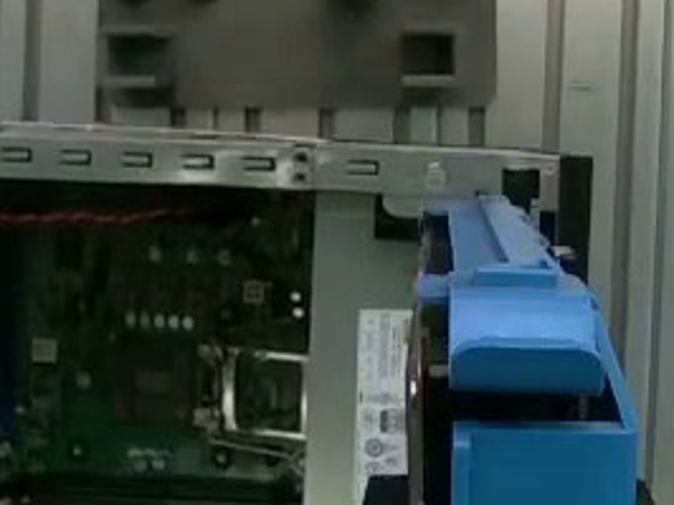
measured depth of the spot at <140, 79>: 50.2 cm
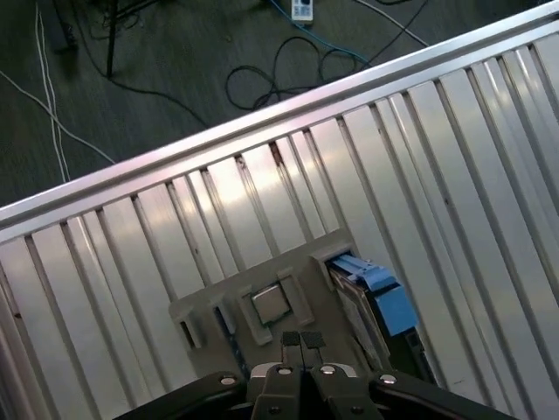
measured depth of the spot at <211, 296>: 36.2 cm
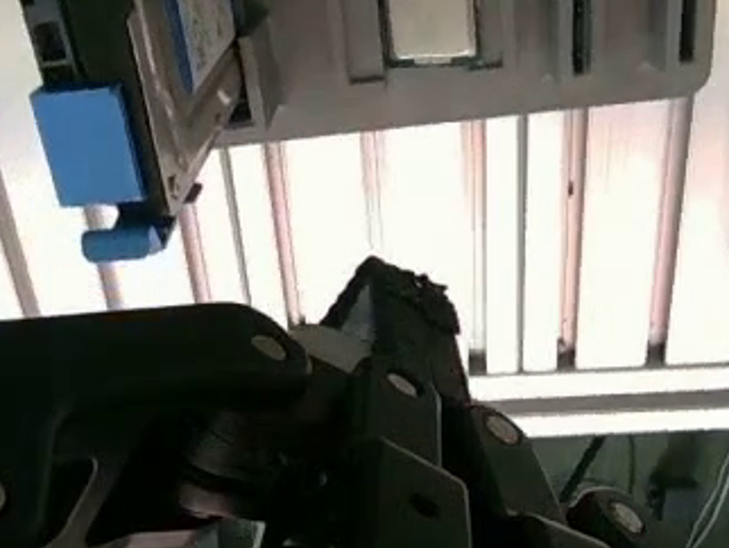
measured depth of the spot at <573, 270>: 39.7 cm
